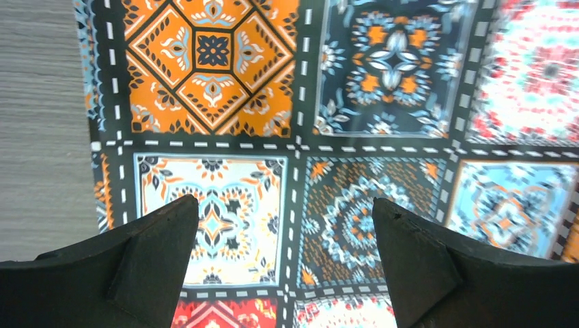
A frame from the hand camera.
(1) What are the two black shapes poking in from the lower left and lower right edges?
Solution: Gripper fingers
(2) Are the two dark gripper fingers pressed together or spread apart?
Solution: Spread apart
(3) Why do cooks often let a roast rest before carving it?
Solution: Resting helps the meat hold on to its juices when it is sliced.
(4) How far back from the lens is the spot at pixel (x=341, y=36)? I need it in metres. No need to be exact.
Solution: 0.19
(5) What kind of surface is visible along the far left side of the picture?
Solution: It is a plain grey surface that looks like wood grain.
(6) Check which of the mat seen at (x=382, y=68) and the spot at pixel (x=487, y=293) is farther from the camera.
Solution: mat seen at (x=382, y=68)
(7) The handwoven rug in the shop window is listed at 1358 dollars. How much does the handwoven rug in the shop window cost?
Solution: The handwoven rug costs 1358 dollars.
